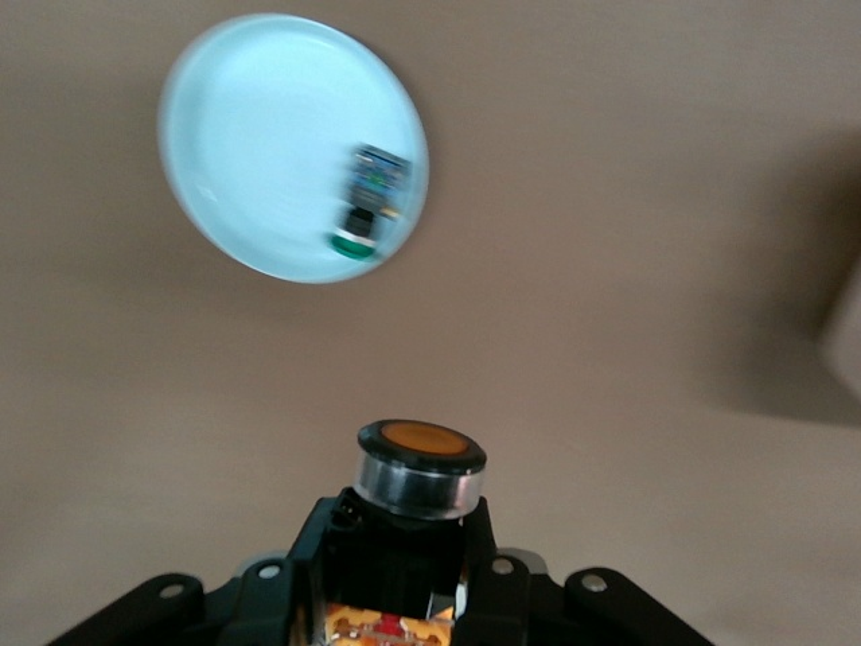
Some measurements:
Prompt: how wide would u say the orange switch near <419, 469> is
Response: around 3.2 cm

